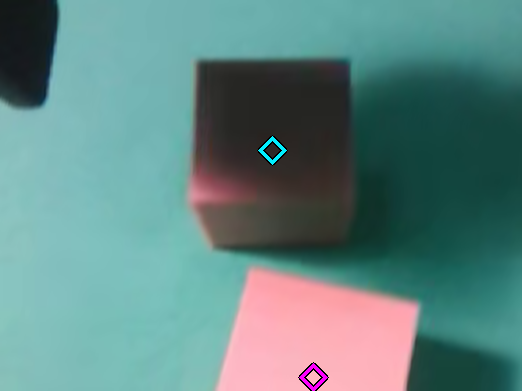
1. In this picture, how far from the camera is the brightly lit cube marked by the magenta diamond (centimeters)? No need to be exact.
~11 centimetres
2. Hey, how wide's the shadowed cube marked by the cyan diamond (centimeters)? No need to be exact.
~3 centimetres
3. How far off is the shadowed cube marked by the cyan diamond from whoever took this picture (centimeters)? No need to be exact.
~12 centimetres
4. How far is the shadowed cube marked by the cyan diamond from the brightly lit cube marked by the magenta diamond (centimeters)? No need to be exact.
~4 centimetres
